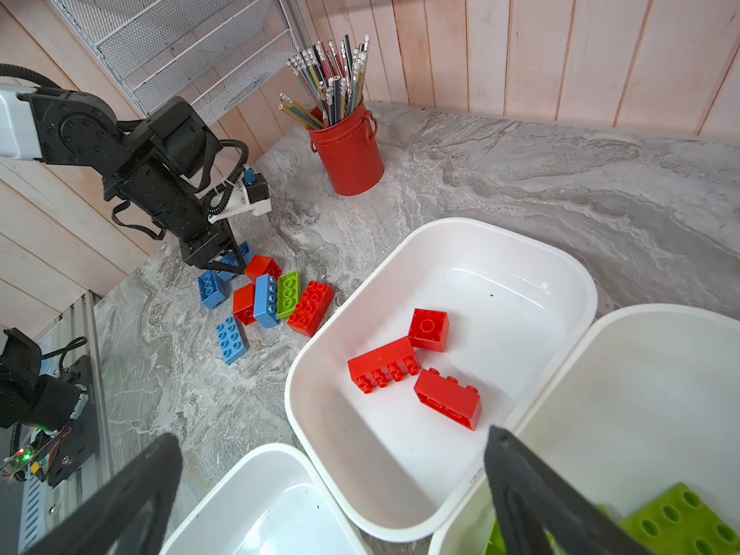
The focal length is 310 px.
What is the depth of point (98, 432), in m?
0.428
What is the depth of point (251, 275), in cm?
45.7
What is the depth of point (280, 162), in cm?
69.1
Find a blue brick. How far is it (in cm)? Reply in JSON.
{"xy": [231, 342], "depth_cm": 42.0}
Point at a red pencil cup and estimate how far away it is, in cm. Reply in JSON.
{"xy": [345, 143], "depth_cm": 45.0}
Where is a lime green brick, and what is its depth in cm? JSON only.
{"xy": [289, 282], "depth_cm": 43.9}
